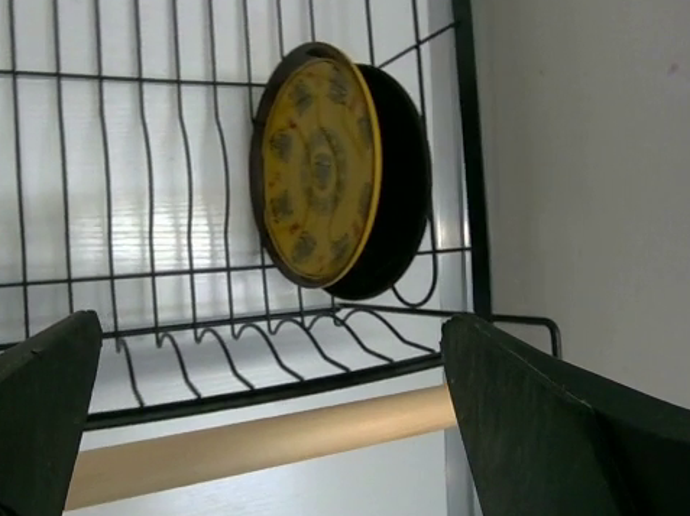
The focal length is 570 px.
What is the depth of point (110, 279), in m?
0.381
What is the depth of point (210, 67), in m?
0.412
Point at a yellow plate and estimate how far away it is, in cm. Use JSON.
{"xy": [317, 156], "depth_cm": 36.3}
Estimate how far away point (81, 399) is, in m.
0.133
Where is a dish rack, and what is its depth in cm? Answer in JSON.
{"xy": [44, 59], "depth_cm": 37.1}
